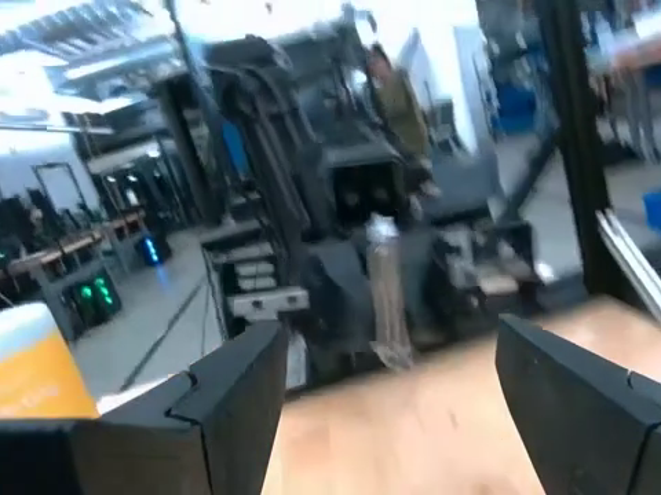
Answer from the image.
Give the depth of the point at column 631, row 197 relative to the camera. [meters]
3.10
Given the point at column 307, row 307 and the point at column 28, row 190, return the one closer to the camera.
point at column 307, row 307
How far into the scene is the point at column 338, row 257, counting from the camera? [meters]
0.23
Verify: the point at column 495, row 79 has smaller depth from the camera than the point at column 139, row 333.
No
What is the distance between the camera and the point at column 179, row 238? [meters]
5.54
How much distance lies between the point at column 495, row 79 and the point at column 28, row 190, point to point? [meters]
5.36
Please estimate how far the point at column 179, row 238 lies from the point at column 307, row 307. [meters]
5.61
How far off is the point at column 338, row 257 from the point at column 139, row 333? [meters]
3.98
